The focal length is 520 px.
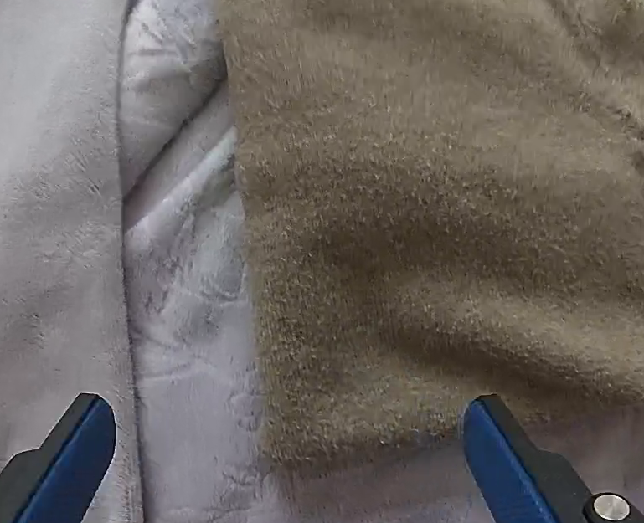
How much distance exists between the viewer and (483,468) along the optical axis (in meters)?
0.092

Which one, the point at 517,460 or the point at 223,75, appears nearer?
the point at 517,460

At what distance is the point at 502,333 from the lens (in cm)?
15.3

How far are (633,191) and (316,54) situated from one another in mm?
125

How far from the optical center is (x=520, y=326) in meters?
0.154

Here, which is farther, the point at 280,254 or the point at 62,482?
the point at 280,254

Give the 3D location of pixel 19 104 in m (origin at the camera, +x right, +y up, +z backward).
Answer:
(-0.130, 0.068, -0.187)

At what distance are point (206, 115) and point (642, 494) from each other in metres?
0.264

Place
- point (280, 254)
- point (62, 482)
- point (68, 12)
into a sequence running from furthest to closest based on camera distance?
point (68, 12) → point (280, 254) → point (62, 482)

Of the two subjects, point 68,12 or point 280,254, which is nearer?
point 280,254

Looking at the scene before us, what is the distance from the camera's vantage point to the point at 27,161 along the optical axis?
0.601 ft

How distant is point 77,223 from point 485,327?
0.145m

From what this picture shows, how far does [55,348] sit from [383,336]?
0.108 metres

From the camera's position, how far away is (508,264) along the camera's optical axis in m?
0.157

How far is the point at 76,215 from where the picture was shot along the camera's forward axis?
0.175 metres

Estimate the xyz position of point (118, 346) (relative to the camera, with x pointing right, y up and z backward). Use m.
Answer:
(-0.067, -0.028, -0.159)

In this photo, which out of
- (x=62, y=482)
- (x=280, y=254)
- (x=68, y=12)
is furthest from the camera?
(x=68, y=12)

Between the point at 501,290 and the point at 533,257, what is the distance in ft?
0.051

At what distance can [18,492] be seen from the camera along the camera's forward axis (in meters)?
0.069

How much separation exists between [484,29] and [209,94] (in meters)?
0.115

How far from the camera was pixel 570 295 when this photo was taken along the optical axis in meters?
0.159

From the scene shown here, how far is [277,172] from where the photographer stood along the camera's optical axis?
0.154 m

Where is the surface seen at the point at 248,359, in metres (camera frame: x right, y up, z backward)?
(-0.024, -0.033, -0.169)
